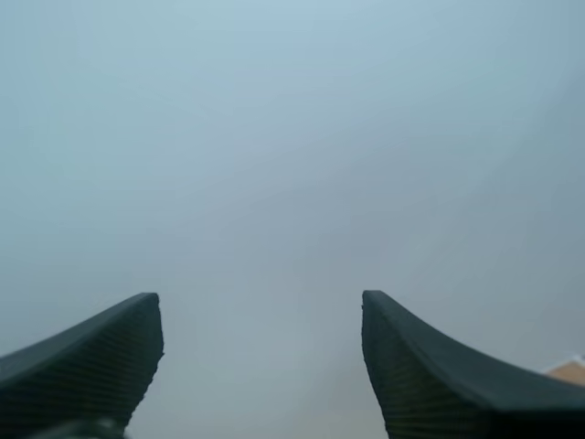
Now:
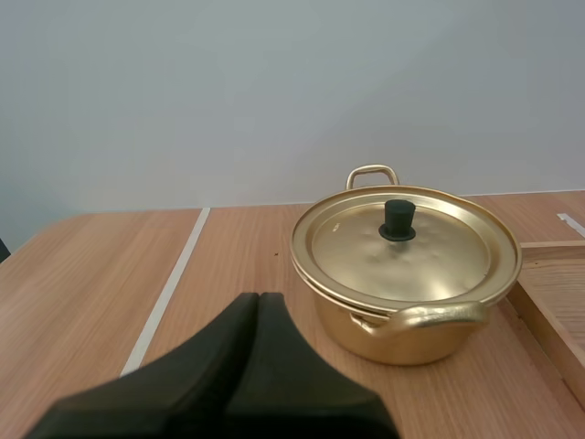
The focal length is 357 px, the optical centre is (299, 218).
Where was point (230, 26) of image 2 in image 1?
[178, 384]
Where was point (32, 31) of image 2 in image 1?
out of view
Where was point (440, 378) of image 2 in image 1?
out of view
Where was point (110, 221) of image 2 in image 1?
out of view
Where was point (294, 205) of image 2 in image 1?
out of view
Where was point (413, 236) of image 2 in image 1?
out of view
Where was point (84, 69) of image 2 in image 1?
out of view
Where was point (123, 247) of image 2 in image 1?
out of view
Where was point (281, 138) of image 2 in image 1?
out of view
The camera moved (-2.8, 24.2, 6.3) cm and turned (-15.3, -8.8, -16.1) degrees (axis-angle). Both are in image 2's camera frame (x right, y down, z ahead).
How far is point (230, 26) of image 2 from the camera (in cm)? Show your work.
In image 1: (178, 384)
Lens distortion: small
Corrected for the turn = (178, 384) rotated by (15.3, 8.8, 16.1) degrees = (218, 248)
Parallax in y = 248 - 26 = 222 px
Pixels from centre = 248 - 218 = 30 px
Depth = (focal length * move down - pixels from centre * move ahead) / parallax = (357 * 24.2 - 30 * 6.3) / 222 = (8639.4 - 189) / 222 = 8450.4 / 222 = 38.1 cm
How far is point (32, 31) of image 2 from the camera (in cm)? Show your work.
In image 1: out of view, so can't triangulate
Depth by eye ≈ 38.1 cm
